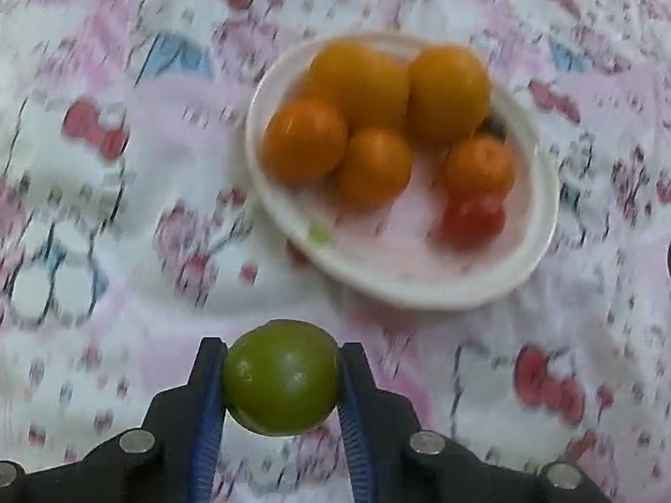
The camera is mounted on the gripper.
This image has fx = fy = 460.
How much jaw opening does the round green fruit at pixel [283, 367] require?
28 millimetres.
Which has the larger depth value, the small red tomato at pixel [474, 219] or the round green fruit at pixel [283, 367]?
The small red tomato.
